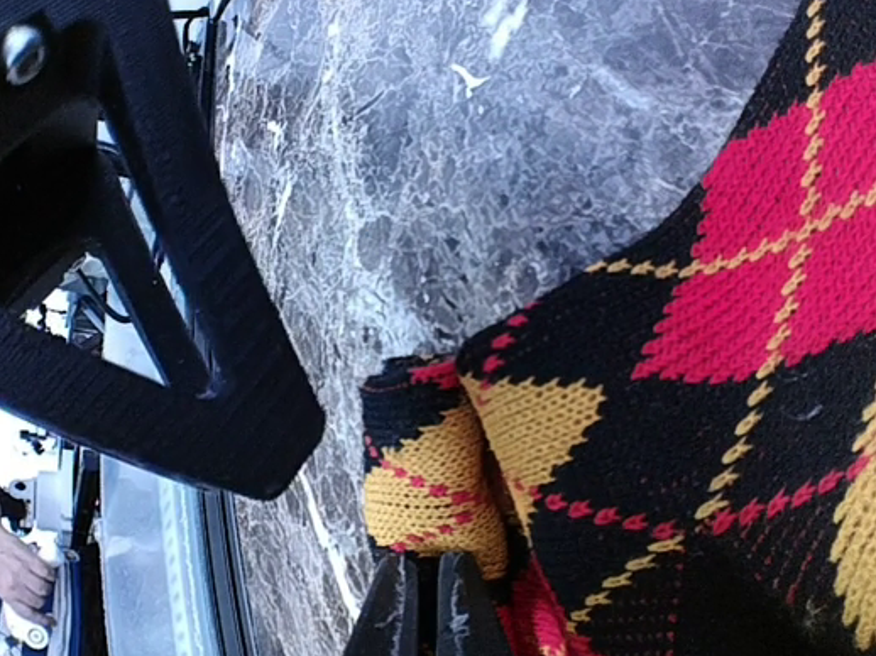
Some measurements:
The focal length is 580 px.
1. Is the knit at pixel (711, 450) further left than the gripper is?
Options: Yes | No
No
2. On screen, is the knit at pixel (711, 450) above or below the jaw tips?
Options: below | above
above
